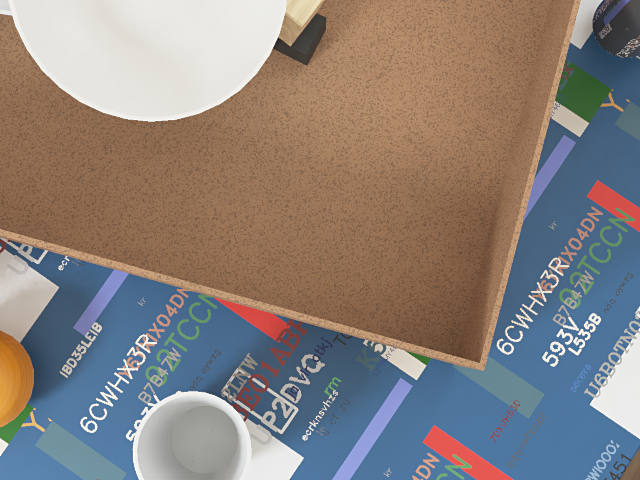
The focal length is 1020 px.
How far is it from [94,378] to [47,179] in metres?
0.16

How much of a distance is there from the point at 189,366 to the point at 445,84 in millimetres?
299

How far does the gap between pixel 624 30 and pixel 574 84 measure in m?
0.07

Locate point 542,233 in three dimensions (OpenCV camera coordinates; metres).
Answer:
(0.175, -0.005, 0.801)

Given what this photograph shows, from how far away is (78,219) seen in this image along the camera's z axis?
0.80m

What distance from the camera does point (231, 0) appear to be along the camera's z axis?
74.3cm

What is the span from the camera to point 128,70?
28.90 inches

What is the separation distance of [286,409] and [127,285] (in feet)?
0.52

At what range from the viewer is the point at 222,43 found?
2.431 feet

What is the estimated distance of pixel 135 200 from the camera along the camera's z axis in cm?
80.0

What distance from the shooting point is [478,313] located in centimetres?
73.7

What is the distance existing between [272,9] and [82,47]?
138 millimetres

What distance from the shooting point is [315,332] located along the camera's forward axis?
793 millimetres

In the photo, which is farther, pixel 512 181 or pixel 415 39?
pixel 415 39

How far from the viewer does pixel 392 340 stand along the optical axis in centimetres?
67.3

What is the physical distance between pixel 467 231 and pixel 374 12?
190mm

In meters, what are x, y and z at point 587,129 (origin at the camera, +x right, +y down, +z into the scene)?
(0.212, -0.088, 0.809)

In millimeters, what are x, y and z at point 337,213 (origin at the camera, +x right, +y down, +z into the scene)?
(14, -21, 799)

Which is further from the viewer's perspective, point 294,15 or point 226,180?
point 226,180

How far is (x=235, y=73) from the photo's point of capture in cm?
72.2
